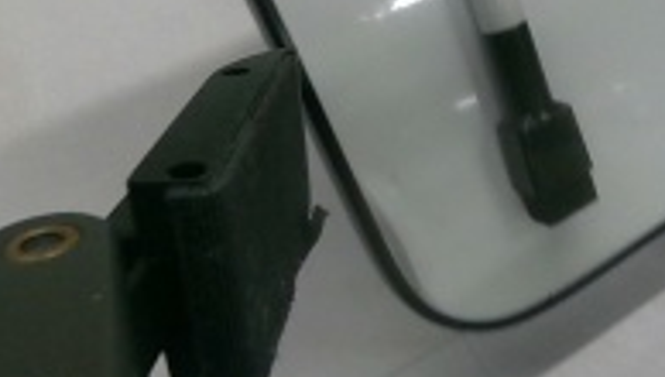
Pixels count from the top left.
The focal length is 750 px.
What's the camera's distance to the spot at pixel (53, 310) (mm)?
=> 74 millimetres
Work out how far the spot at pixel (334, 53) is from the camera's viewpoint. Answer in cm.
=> 15.2 centimetres
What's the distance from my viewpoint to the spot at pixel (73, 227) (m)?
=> 0.085 metres
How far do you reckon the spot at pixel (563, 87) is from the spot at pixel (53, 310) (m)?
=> 0.127 metres
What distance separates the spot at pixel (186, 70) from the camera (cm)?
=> 27.2 centimetres
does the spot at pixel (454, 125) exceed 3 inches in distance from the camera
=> Yes
